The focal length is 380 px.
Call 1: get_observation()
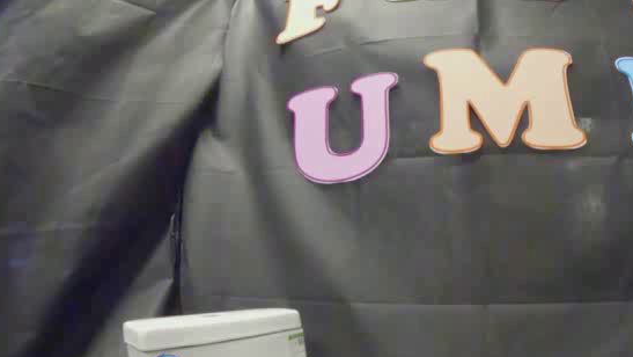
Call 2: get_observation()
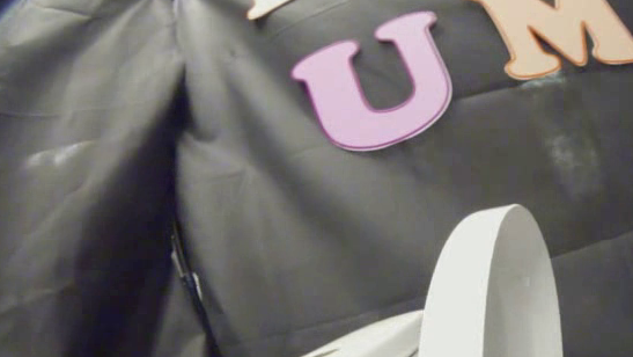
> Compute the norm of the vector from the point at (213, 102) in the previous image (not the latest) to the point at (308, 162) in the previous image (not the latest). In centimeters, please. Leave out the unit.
45.8
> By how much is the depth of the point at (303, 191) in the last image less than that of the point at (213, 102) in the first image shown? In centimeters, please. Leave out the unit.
44.4
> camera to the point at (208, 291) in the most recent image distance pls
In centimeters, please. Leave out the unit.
71.8
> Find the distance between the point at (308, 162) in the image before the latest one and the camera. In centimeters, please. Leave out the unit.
95.0
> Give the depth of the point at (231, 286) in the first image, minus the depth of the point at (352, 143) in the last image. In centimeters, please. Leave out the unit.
23.4
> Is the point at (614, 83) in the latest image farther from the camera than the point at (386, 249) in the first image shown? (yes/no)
No
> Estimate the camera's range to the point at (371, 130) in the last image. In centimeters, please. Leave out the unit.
70.0
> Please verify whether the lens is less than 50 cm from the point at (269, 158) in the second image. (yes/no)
No
